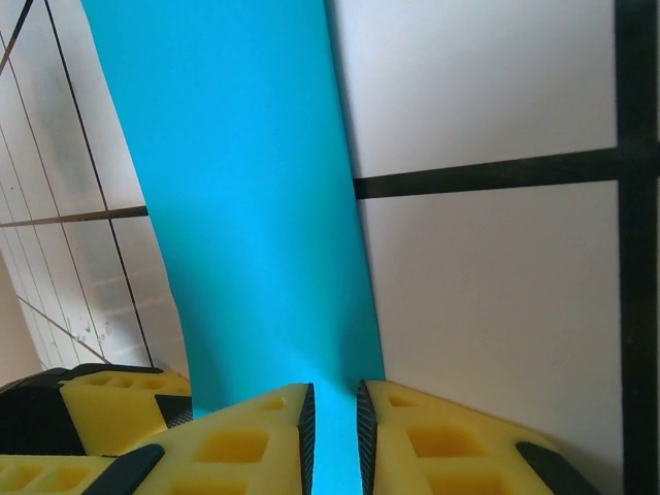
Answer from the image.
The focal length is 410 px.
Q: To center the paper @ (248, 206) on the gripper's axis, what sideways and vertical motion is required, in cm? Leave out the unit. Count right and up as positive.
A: [-2.3, 3.6]
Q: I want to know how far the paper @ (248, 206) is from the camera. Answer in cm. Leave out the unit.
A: 10.4
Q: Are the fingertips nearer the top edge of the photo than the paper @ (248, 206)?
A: no
